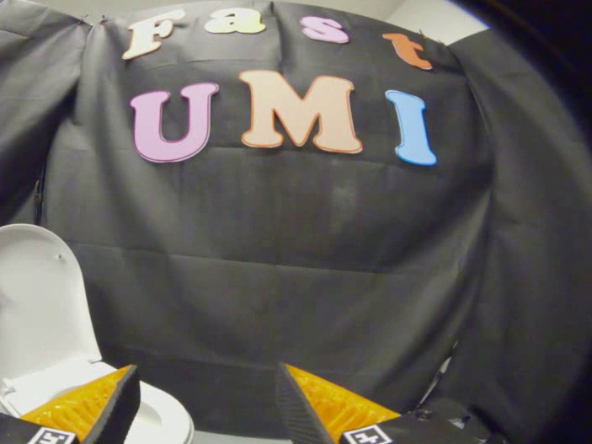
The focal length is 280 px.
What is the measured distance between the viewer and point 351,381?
29.23 inches

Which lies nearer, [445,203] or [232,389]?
[232,389]

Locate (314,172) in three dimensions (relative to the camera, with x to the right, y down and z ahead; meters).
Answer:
(0.057, -0.159, 0.766)

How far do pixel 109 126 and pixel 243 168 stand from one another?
0.516m

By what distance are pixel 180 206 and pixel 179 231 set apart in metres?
0.082

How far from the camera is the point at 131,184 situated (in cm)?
73.8

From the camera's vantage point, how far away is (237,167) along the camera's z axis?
2.467ft

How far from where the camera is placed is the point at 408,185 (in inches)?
31.26

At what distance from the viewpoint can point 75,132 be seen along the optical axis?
0.718m

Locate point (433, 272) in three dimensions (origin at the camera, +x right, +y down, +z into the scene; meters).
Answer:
(0.451, 0.156, 0.795)

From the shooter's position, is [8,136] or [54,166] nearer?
[8,136]

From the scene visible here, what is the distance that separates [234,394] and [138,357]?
1.173 feet

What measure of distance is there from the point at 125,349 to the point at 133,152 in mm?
761

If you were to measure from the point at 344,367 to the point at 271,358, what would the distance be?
0.240m

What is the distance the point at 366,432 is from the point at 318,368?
31.34 inches

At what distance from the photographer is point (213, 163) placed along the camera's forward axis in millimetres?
750

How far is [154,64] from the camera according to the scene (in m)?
0.745

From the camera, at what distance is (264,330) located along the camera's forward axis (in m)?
0.732

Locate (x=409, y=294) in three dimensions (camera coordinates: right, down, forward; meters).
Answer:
(0.366, 0.232, 0.783)

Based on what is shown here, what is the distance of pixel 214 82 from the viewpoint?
2.454 ft
